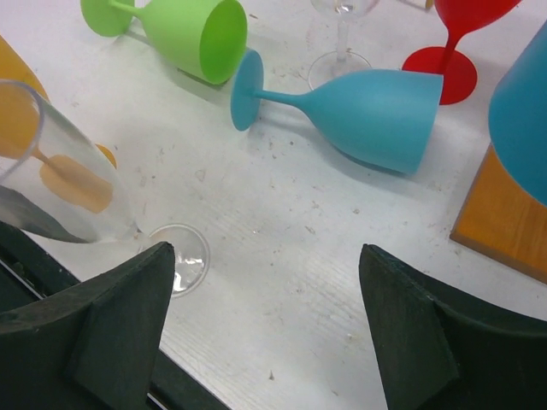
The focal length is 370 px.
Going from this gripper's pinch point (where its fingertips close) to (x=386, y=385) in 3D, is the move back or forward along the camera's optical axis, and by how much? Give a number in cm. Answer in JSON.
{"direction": "back", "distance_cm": 3.4}

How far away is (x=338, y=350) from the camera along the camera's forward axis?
0.293 metres

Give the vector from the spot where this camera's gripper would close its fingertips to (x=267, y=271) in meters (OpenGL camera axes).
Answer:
(-0.003, -0.040, -0.175)

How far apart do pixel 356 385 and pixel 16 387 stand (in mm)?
270

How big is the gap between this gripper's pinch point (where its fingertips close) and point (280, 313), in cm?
17.6

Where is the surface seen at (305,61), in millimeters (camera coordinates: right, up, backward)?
(35, 159, -408)

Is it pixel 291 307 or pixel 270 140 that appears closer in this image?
pixel 291 307

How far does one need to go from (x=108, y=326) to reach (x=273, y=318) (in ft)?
0.760

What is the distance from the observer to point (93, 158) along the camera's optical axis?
18.3 centimetres

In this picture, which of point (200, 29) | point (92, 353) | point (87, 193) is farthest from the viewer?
point (200, 29)

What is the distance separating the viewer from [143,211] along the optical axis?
36.1cm

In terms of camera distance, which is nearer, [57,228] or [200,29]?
[57,228]

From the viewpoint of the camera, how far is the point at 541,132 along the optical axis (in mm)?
130

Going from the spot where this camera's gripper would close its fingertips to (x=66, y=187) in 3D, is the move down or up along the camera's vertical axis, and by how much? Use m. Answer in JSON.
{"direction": "up", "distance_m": 0.026}

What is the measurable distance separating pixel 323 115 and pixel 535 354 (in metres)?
0.286

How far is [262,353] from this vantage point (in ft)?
0.981

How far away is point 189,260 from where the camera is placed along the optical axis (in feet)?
1.104

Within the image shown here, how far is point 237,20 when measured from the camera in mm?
381

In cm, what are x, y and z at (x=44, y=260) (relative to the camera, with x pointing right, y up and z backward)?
(-22.2, -5.4, -35.7)

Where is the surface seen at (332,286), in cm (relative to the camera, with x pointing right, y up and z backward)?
(4.9, -6.9, -31.3)

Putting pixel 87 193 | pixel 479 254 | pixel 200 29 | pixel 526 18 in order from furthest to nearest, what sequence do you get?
pixel 526 18, pixel 200 29, pixel 479 254, pixel 87 193

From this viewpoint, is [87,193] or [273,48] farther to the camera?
[273,48]

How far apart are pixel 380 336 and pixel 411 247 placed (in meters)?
0.213

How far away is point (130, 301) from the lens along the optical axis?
10.3cm

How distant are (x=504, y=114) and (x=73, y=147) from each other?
182mm

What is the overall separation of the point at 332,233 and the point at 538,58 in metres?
0.220

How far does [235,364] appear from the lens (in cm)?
29.9
